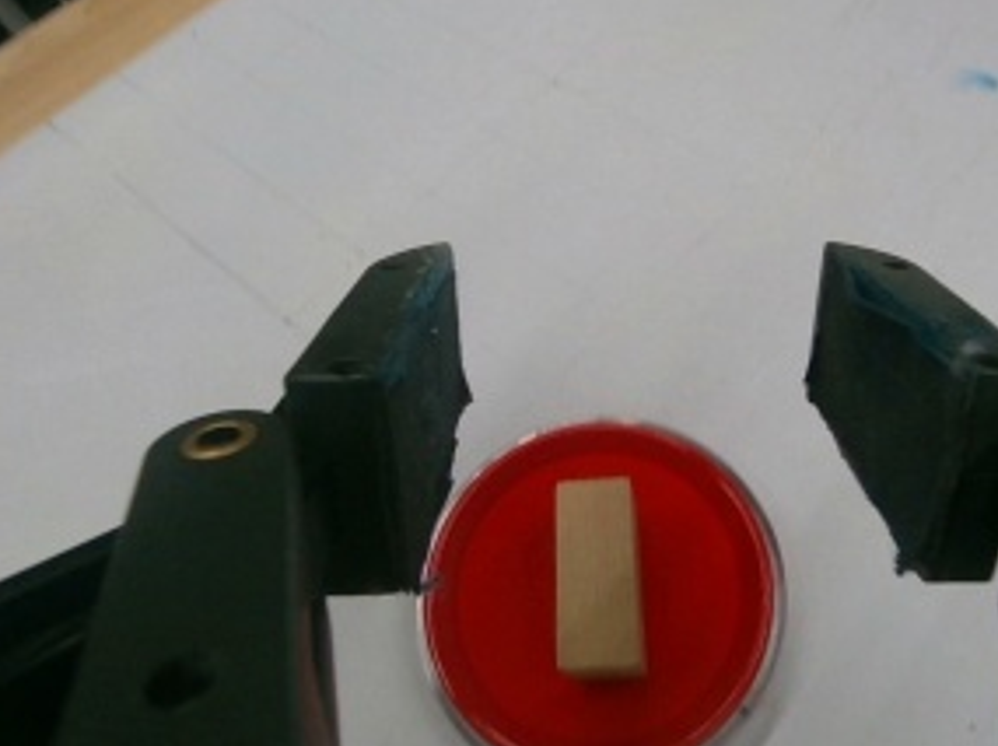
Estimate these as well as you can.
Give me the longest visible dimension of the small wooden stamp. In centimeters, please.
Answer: about 3.6 cm
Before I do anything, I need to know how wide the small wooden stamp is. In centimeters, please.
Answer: about 1.5 cm
